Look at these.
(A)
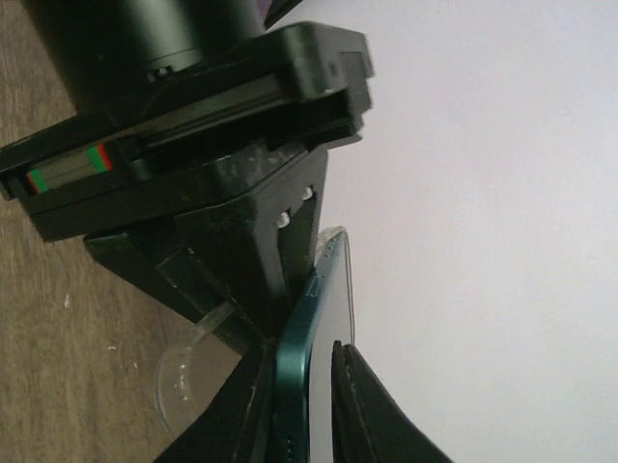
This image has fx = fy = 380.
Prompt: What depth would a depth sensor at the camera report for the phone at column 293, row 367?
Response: Close to 7.9 cm.

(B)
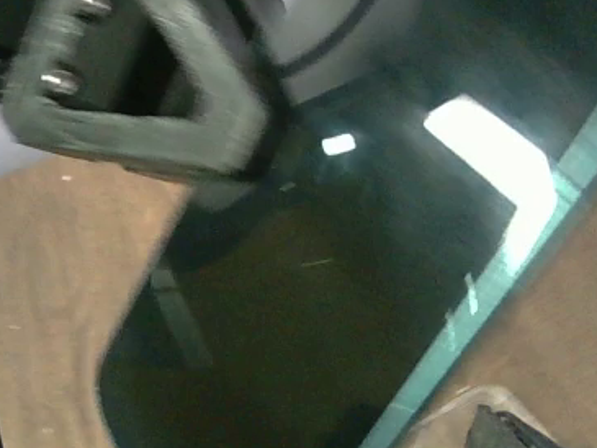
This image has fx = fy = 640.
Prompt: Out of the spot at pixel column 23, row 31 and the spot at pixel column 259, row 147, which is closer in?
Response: The spot at pixel column 259, row 147 is nearer the lens.

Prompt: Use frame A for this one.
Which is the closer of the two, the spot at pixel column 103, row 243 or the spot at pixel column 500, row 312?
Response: The spot at pixel column 103, row 243 is closest.

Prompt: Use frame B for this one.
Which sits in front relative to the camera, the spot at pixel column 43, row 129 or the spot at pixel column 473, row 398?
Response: It looks like the spot at pixel column 43, row 129 is nearer.

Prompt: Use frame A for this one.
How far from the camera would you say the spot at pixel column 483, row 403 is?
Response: Depth: 43.4 cm.

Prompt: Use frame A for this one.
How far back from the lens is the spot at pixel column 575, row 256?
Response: The spot at pixel column 575, row 256 sits about 39.6 cm away.

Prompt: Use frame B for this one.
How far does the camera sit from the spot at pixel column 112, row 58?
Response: About 15.3 cm.

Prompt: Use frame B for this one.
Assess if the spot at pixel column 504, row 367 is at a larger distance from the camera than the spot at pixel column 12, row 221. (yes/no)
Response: no

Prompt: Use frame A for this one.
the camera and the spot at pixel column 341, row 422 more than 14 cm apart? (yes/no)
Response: no

